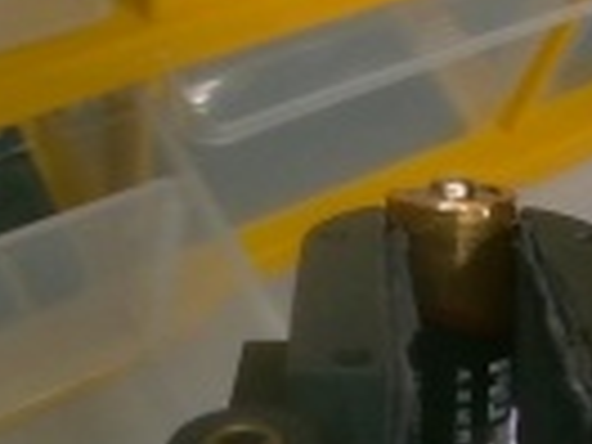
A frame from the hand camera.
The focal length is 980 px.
What's the depth of the battery at (455, 284) in this frame? Report lengths in cm. Format: JSON

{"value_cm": 8.9}

Of pixel (347, 298) and pixel (150, 2), is the latter farther from the camera? Format: JSON

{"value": true}

What's the distance from my viewpoint to pixel (549, 168)? Report lengths in cm. Format: JSON

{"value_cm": 30.7}

distance camera pixel (482, 298)
Report lengths in cm. Format: JSON

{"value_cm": 9.0}

is the camera less than 6.9 cm away from pixel (2, 271)
Format: JSON

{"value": false}

